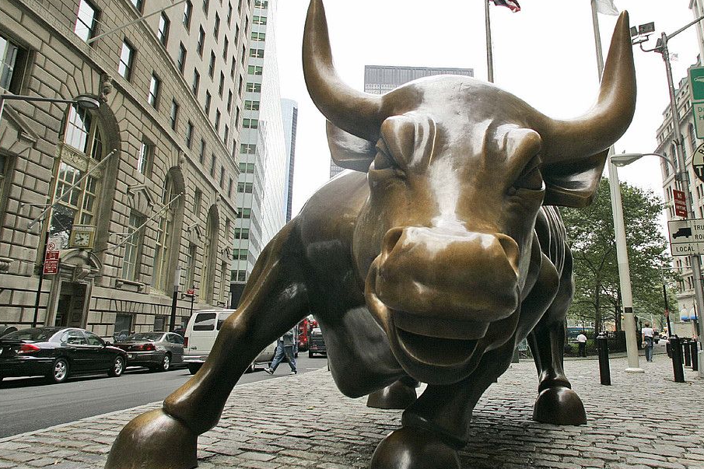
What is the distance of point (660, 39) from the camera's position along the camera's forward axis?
14.0m

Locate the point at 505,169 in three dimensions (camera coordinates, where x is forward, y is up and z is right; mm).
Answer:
(1973, 268, 629)

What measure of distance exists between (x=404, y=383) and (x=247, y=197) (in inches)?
2296

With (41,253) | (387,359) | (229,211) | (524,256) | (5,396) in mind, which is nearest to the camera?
(524,256)

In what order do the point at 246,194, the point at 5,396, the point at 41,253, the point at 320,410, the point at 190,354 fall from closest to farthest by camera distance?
the point at 320,410, the point at 5,396, the point at 190,354, the point at 41,253, the point at 246,194

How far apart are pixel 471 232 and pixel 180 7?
105 feet

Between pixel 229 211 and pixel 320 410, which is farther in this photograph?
pixel 229 211

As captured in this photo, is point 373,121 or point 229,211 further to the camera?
point 229,211

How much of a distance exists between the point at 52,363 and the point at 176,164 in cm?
1810

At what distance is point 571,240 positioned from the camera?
29.2 metres

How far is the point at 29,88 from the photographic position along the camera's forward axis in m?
17.5

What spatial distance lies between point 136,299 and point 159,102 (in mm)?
10293

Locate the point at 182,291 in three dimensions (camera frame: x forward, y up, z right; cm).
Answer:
(3235, -352, -1053)

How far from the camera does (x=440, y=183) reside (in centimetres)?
193

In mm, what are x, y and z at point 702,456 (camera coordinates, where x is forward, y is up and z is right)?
(3224, -1516, 2391)

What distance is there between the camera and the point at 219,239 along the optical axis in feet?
131

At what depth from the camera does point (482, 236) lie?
1568 mm

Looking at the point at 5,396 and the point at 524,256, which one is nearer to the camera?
the point at 524,256

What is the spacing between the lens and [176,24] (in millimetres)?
29016

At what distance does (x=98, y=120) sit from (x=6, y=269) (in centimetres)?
814

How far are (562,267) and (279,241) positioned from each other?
2181 millimetres

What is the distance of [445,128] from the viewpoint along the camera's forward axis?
2126mm

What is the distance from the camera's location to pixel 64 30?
18.9 meters
